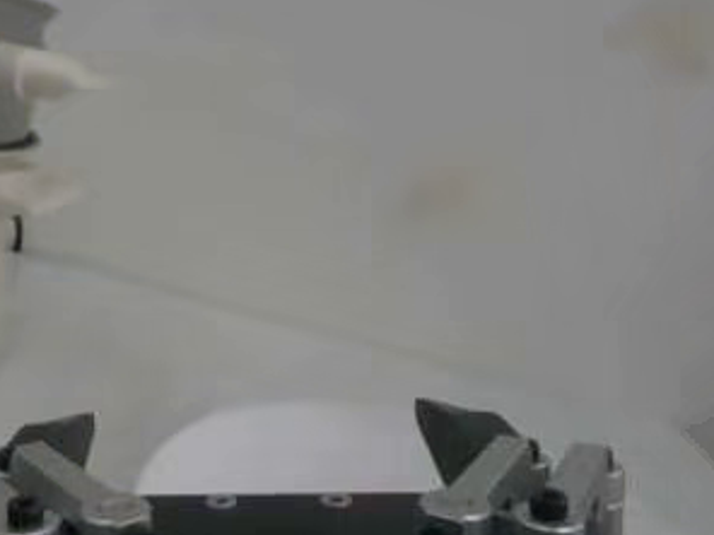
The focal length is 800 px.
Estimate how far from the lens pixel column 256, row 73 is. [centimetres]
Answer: 68.1 centimetres
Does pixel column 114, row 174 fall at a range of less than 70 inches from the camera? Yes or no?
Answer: Yes
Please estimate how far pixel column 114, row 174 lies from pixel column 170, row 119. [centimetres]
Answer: 7.2 centimetres
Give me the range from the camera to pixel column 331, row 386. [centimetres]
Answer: 60.0 centimetres
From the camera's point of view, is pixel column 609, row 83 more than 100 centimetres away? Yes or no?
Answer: No
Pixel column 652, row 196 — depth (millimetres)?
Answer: 705 millimetres
